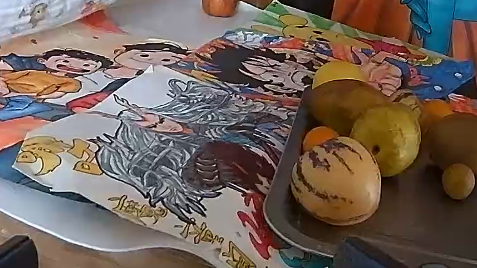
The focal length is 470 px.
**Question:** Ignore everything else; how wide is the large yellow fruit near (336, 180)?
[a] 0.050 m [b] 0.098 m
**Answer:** [a] 0.050 m

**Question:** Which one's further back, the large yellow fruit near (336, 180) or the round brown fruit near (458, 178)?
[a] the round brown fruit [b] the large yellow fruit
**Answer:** [a] the round brown fruit

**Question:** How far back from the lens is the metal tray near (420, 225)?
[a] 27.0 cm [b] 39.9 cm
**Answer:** [a] 27.0 cm

